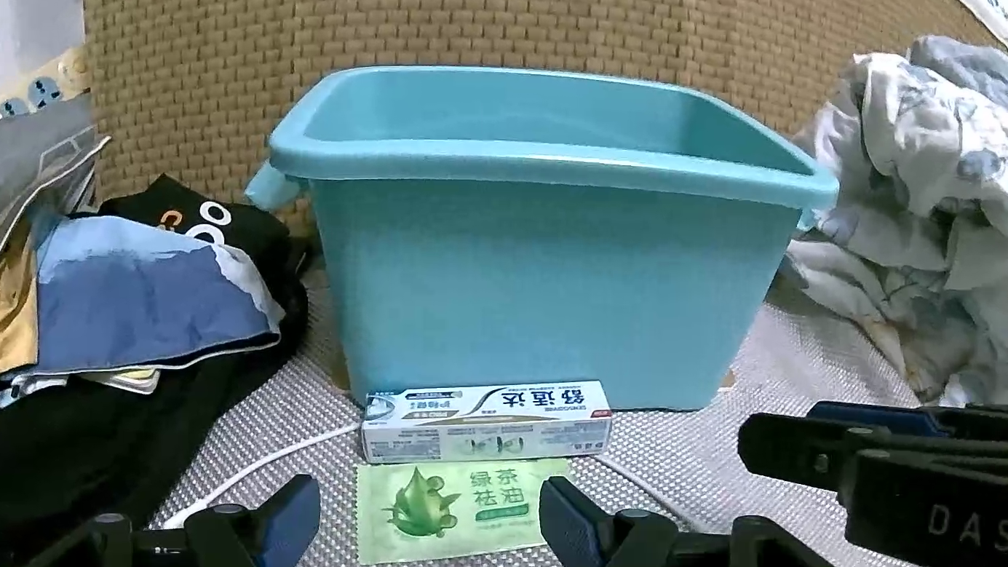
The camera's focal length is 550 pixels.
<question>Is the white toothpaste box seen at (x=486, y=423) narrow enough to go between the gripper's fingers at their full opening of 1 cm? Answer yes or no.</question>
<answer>no</answer>
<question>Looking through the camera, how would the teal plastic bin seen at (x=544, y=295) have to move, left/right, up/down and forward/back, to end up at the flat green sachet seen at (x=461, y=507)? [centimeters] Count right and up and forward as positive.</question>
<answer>[-3.7, -9.7, 0.5]</answer>
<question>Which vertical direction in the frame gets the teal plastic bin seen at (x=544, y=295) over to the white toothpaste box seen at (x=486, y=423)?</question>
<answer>down</answer>
